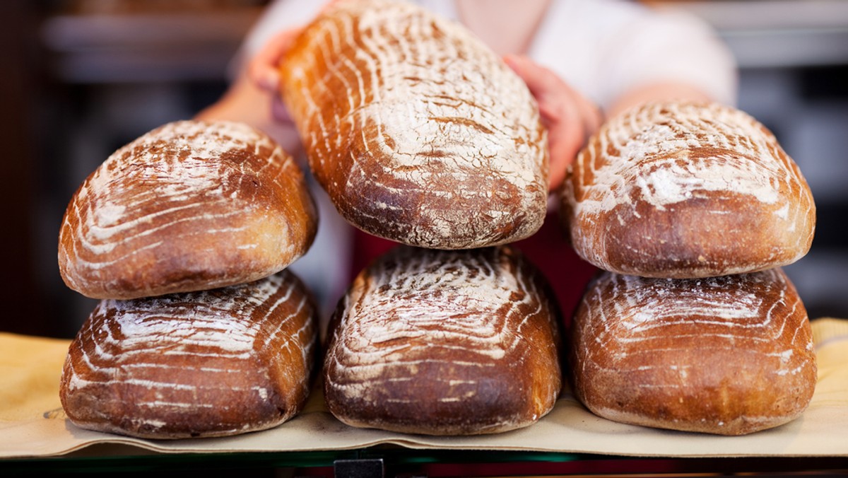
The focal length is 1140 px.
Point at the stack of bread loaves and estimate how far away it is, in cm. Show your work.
Pixel: (691, 273)
Opposite edges: (673, 105), (707, 430)
Span in pixels = sqrt((707 - 673)**2 + (430 - 105)**2) = 327 px
True span ~ 18.8 cm
Depth = focal length * true span / span in pixels = 1140 * 18.8 / 327 = 65.5 cm
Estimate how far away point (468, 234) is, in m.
0.652
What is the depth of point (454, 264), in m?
0.706
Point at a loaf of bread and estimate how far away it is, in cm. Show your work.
Pixel: (186, 215)
Opposite edges: (59, 245), (305, 184)
Span in pixels = sqrt((305 - 59)**2 + (245 - 184)**2) = 253 px
True span ~ 14.6 cm
Depth = focal length * true span / span in pixels = 1140 * 14.6 / 253 = 65.8 cm
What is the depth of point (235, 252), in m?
0.645
